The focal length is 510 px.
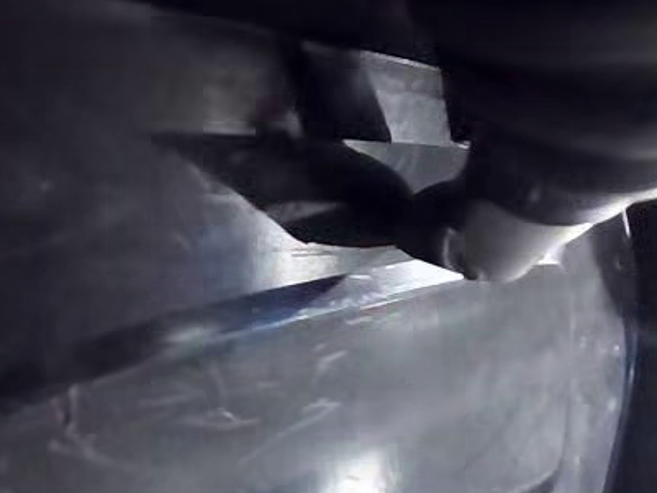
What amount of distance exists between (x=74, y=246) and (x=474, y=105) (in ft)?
0.243

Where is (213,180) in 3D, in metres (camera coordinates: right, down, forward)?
(-0.025, -0.014, 0.108)

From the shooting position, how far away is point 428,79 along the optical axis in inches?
5.59

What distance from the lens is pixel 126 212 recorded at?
9.7cm

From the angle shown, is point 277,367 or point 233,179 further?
point 277,367

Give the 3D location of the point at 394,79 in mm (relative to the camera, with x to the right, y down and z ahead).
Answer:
(16, -43, 136)

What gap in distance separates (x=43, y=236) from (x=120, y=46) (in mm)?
40

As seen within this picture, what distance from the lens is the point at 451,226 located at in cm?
11.1

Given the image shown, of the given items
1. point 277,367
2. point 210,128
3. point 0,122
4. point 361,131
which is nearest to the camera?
point 0,122

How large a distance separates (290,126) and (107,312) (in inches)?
2.30

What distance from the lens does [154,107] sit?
101 mm

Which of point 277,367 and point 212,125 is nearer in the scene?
point 212,125

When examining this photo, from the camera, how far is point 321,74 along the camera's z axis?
0.404 ft

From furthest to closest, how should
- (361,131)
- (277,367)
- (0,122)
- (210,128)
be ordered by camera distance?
1. (277,367)
2. (361,131)
3. (210,128)
4. (0,122)

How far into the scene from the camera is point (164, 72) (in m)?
0.102

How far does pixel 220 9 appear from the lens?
107 millimetres

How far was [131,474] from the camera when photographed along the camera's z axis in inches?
6.28

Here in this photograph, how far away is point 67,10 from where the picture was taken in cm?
9.1

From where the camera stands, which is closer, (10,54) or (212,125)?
(10,54)

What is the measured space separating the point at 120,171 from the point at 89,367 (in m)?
0.039

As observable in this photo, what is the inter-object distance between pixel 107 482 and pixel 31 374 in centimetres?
7.9

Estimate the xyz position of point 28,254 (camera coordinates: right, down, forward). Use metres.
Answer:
(-0.055, 0.001, 0.087)
